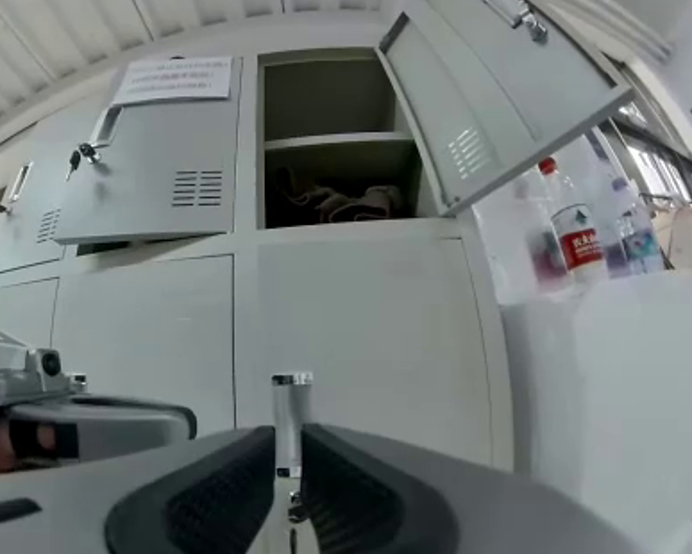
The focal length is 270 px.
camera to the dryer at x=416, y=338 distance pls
This photo doesn't show any dryer.

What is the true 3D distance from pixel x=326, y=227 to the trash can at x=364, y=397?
I can't tell, because I don't see any trash can.

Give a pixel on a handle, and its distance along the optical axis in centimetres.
x=292, y=415, 25.2 centimetres

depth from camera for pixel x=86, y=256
Roughly 28.5 centimetres.

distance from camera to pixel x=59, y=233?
23.9 centimetres.

